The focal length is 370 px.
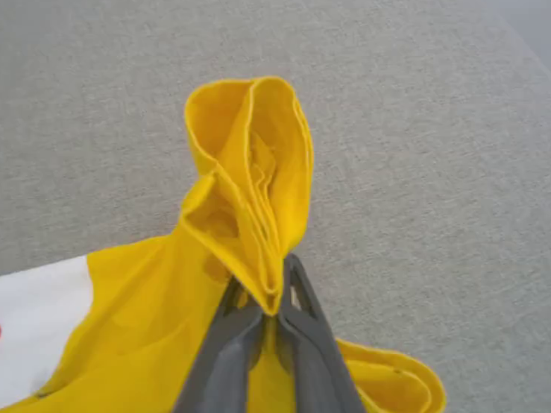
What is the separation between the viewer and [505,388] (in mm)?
155

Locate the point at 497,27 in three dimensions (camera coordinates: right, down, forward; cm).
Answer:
(15.4, -12.4, 26.8)

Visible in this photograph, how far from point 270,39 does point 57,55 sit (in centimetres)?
13.6

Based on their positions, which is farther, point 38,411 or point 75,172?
point 75,172

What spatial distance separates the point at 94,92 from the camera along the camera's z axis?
0.702 ft

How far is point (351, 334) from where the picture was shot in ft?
0.532

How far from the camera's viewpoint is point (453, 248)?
18.4cm

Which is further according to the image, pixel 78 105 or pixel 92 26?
pixel 92 26

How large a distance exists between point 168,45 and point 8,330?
184 millimetres

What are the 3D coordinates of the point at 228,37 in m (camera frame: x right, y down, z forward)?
(-0.030, -0.108, 0.242)

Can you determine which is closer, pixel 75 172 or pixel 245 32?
pixel 75 172

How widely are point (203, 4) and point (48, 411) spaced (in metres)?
0.255

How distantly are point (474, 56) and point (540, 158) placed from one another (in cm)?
8.3

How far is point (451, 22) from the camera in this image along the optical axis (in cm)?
26.7

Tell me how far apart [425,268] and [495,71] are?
0.495ft

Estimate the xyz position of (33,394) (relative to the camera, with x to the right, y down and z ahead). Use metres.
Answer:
(-0.099, 0.077, 0.140)

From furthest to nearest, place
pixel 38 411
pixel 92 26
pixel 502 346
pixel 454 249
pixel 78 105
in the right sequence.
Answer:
pixel 92 26, pixel 78 105, pixel 454 249, pixel 502 346, pixel 38 411

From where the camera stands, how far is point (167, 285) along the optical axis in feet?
0.523

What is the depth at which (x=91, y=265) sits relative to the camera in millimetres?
165

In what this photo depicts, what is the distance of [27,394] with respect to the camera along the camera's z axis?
0.140m

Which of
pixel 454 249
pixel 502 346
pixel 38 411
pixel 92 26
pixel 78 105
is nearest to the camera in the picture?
pixel 38 411

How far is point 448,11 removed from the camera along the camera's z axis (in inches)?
10.76

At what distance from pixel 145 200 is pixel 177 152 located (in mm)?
32
